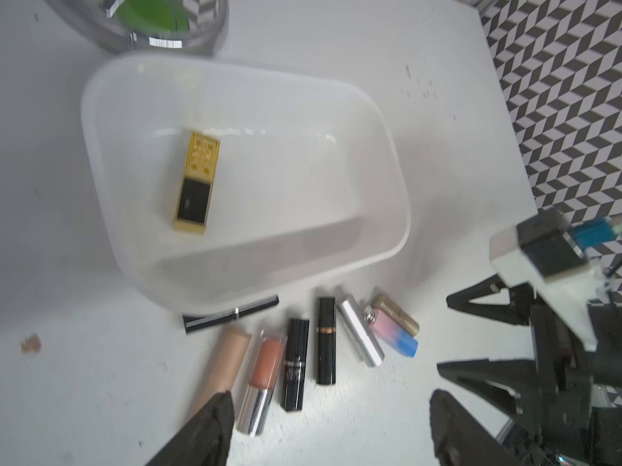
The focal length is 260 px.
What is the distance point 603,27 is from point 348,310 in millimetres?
693

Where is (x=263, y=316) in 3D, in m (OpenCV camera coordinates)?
(-0.045, 0.077, 0.250)

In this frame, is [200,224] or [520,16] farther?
[520,16]

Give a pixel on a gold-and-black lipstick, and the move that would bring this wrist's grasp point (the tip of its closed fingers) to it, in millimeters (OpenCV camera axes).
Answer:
(196, 183), offset (-98, -94, 133)

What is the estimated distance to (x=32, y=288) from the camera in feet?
0.601

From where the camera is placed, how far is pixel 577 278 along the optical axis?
0.161 metres

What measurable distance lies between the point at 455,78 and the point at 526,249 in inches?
18.02

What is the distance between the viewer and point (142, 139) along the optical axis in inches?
9.18

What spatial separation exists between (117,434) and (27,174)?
0.187 metres

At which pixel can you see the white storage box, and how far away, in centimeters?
(387, 153), 27.5 centimeters

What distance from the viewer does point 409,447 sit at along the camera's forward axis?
292mm

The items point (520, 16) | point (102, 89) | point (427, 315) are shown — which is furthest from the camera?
point (520, 16)

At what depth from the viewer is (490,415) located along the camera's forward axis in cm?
36.5

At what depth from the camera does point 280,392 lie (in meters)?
0.242

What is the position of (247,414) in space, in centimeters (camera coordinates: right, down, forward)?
(-5.3, 14.4, 21.3)

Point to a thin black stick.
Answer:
(232,313)

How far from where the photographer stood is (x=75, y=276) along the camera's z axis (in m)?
0.194

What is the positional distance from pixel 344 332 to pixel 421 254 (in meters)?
0.162

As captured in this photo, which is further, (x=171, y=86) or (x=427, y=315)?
(x=427, y=315)

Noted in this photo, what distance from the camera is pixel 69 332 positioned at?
0.185 meters
